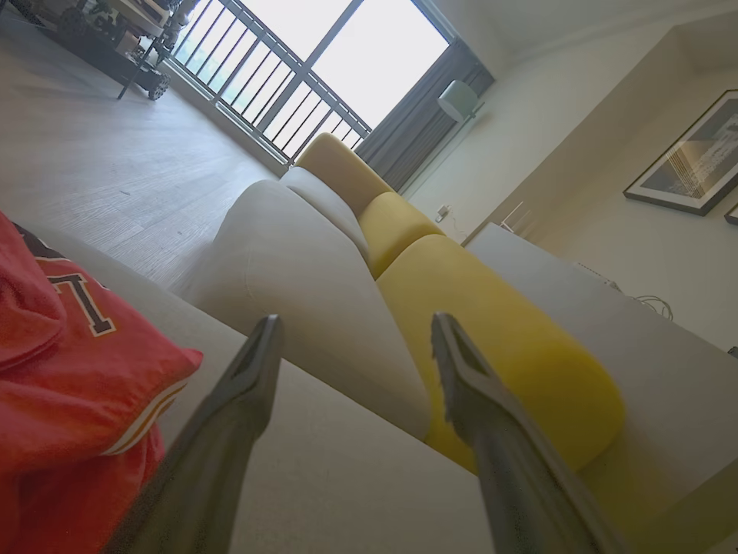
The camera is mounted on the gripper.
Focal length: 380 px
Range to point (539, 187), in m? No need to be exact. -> Roughly 2.08 m.
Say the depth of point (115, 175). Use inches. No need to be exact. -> Roughly 54 in.
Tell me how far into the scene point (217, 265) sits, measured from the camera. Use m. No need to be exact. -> Roughly 0.82 m.
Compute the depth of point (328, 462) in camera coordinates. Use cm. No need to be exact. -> Roughly 38 cm.
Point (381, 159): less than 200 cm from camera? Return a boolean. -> False
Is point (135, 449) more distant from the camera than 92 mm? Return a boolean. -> True
